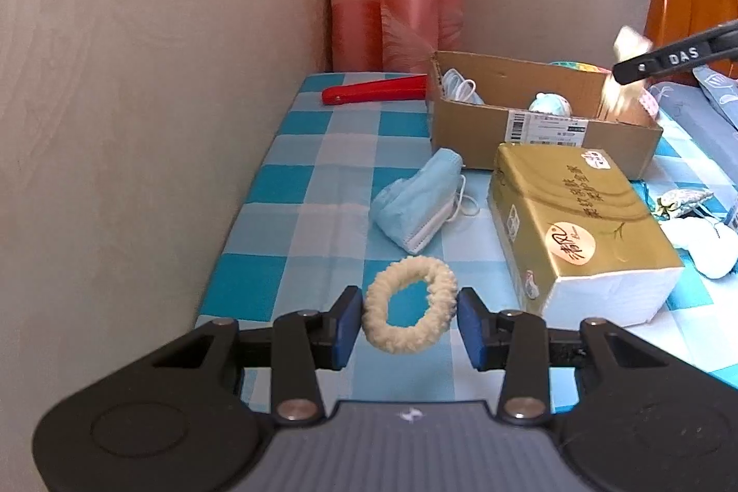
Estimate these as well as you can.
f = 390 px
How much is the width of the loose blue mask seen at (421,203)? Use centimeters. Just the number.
4.3
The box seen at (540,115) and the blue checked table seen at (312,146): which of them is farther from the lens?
blue checked table
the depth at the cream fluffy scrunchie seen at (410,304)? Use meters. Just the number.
0.239
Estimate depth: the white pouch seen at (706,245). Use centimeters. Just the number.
24.7
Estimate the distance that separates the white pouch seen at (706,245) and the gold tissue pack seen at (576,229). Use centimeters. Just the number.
15.3
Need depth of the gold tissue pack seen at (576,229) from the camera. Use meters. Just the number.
0.207
